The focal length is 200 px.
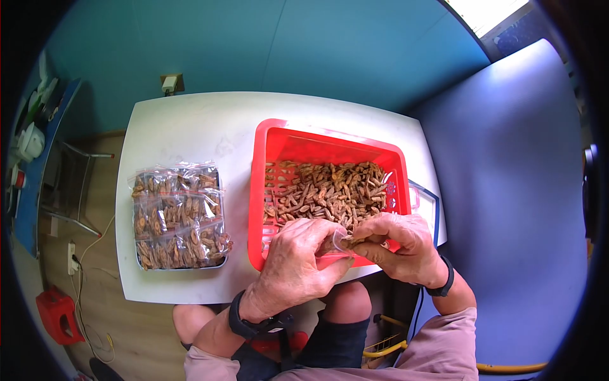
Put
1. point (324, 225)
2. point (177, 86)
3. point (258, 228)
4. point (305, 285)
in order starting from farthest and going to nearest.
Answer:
point (177, 86) → point (258, 228) → point (324, 225) → point (305, 285)

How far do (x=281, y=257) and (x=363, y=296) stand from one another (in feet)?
0.980

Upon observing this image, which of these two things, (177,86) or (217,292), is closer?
(217,292)

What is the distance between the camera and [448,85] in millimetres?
463

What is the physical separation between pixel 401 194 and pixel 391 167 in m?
0.062

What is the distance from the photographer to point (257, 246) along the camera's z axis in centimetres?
24.3

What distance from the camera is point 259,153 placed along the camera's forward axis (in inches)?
10.55

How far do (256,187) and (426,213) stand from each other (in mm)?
524

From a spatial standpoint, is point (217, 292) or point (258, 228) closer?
point (258, 228)

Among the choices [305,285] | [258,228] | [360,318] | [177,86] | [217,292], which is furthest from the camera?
[177,86]

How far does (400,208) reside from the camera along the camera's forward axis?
0.341m

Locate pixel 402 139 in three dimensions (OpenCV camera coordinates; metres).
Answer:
(0.329, -0.176, 0.556)

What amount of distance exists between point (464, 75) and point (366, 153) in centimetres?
55.7

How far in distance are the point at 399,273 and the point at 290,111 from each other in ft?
1.373

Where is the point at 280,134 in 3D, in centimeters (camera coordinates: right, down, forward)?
(-3.3, -9.5, 29.9)

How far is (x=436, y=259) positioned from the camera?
181 millimetres

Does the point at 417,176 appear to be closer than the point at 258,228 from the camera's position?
No

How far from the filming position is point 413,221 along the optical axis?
18.1 cm

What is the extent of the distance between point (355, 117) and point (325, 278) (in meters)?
0.464

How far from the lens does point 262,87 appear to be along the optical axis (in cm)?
57.3

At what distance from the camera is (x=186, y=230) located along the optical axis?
0.276 metres

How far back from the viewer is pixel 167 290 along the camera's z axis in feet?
0.948

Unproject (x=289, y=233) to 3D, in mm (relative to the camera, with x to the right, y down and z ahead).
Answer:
(-13, 44, 212)
